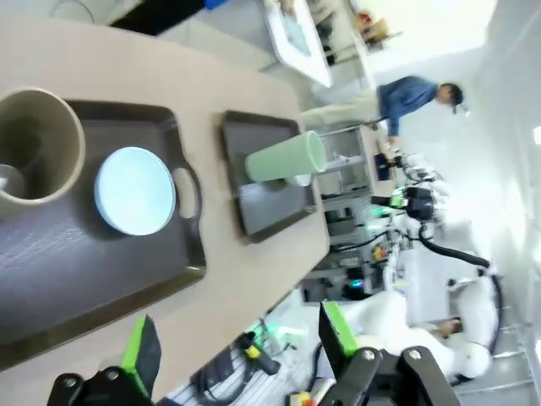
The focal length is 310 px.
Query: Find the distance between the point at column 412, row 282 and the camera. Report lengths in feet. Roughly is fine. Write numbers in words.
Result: Seven feet
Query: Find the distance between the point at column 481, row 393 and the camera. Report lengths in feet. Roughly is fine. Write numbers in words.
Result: Eight feet
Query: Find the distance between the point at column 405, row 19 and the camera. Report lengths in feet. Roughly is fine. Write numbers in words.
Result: Eleven feet
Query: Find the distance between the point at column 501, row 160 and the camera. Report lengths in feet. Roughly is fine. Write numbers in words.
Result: Eleven feet
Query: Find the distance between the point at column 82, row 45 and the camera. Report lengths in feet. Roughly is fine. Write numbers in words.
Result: One foot
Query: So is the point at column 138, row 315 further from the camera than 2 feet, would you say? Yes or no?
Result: No
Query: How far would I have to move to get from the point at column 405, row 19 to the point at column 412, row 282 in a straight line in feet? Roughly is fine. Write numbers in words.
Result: Twelve feet
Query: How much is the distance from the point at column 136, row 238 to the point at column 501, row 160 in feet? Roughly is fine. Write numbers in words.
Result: Fifteen feet
